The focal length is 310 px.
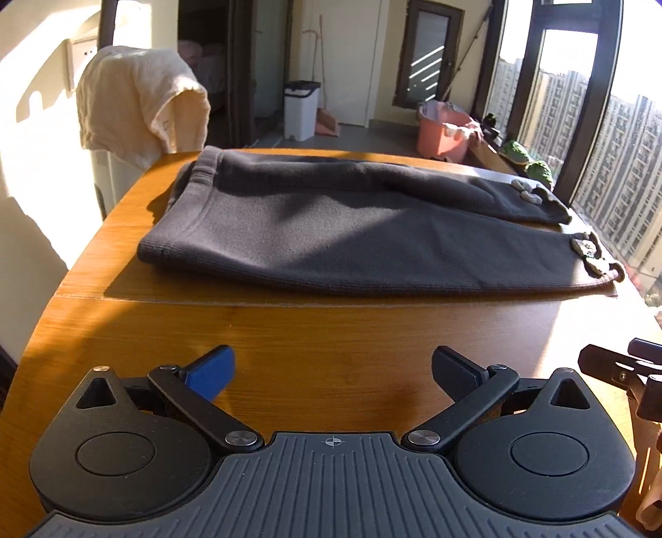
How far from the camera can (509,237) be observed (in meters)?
0.263

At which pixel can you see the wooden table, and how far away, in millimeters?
(331,335), 178 millimeters

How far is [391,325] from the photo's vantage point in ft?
0.616

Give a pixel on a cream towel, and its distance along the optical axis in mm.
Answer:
[137,99], 277 mm

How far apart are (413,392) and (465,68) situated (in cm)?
261.2

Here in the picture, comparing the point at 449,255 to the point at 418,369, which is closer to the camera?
the point at 418,369

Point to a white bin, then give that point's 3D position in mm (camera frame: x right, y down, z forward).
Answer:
[302,110], at (-178, -1037, 1770)

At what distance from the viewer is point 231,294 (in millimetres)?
194

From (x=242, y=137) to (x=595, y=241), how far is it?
1.699 metres

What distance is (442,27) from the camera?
169.3 cm

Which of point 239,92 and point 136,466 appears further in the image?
point 239,92

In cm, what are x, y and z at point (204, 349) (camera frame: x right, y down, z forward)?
(-7.1, 4.3, 16.1)

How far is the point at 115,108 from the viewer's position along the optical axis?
27.5cm

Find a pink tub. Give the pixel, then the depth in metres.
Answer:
[445, 130], 1.681 metres

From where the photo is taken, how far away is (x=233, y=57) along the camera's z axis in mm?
1233

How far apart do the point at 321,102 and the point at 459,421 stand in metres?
2.479

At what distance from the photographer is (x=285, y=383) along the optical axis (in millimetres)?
153

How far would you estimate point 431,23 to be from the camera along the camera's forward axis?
1.693 metres

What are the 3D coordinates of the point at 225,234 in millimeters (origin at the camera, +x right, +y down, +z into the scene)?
(-82, -31, 230)

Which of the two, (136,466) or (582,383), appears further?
(582,383)

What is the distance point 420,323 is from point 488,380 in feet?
0.352
